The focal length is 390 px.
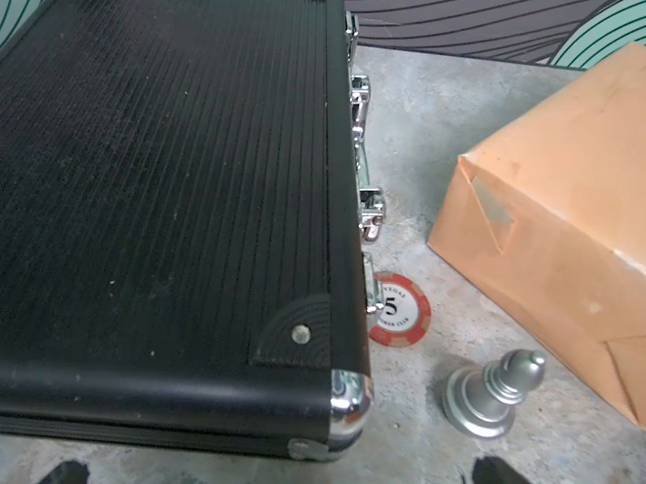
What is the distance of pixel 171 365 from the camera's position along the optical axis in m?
0.115

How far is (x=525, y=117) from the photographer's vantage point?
0.208 meters

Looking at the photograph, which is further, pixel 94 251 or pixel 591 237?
pixel 591 237

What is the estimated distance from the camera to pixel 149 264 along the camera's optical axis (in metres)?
0.136

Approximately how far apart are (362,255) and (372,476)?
3.28 inches

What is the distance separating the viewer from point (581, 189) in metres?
0.176

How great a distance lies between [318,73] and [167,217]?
0.387 feet

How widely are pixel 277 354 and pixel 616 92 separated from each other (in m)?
0.223

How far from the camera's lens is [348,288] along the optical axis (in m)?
0.137

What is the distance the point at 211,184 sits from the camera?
16.3 centimetres

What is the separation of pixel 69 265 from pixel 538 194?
0.187 metres

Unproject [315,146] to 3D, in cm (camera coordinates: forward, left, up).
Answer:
(18.1, 0.5, 4.1)

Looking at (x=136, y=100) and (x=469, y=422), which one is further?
(x=136, y=100)

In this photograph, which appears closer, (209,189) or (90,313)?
(90,313)

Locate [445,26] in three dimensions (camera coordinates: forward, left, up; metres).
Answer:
(0.391, -0.113, 0.192)

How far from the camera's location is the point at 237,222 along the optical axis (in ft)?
0.501

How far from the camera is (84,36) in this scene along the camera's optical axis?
0.221 meters
